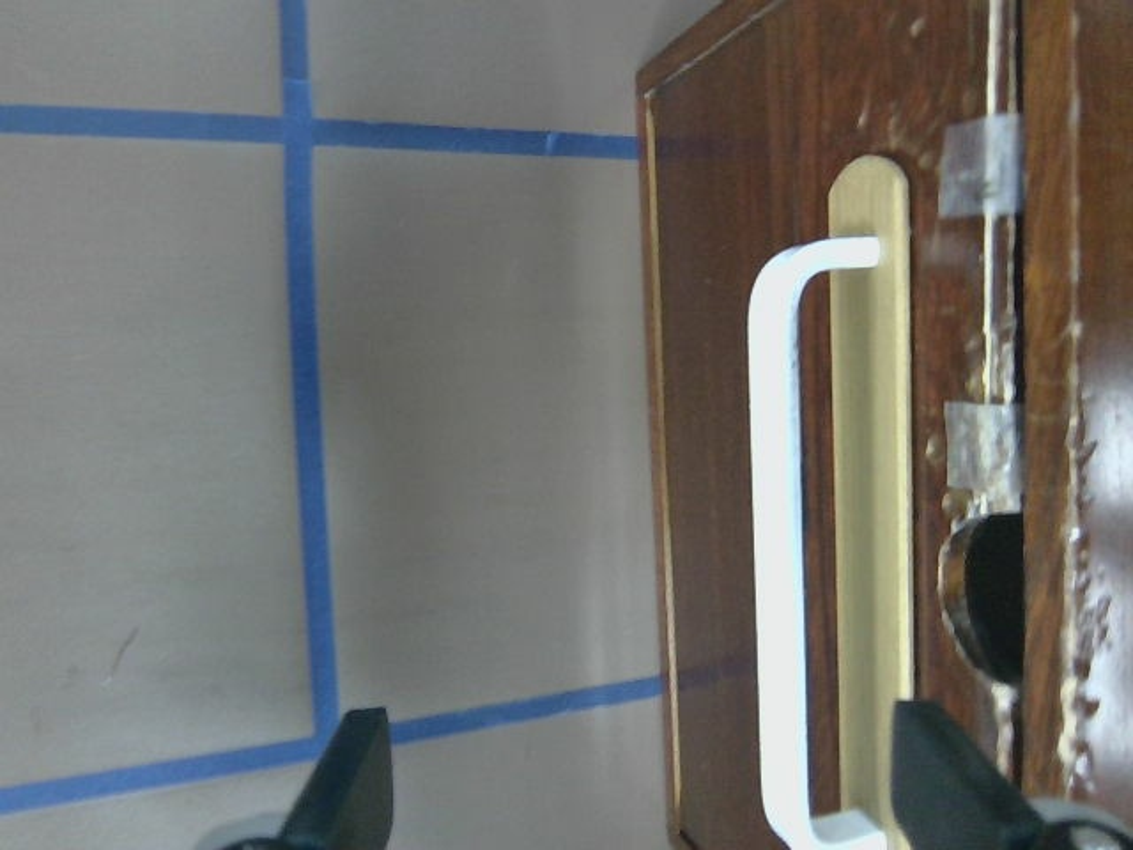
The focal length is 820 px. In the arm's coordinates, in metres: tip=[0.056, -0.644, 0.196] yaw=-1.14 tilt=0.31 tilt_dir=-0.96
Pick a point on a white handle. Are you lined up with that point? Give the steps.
White handle: pixel (772, 309)
Going straight down, the gripper lands at: (466, 542)
Error right in the picture: about 0.053 m
Error up in the picture: about 0.085 m
Picture right, in the arm's axes = (cos(yaw), sin(yaw)) = (cos(-1.14), sin(-1.14)) = (0.418, -0.909)
Picture up, in the arm's axes = (-sin(yaw), cos(yaw)) = (0.909, 0.418)
Move = error right * picture right + error up * picture up = 0.053 * (0.418, -0.909) + 0.085 * (0.909, 0.418) = (0.099, -0.013) m
Target = tip + move = (0.056, -0.644) + (0.099, -0.013) = (0.155, -0.657) m
Distance to move = sqrt(0.099^2 + (-0.013)^2) = 0.100 m
Lined up (within 0.02 m)? 0.100 >= 0.02, so no
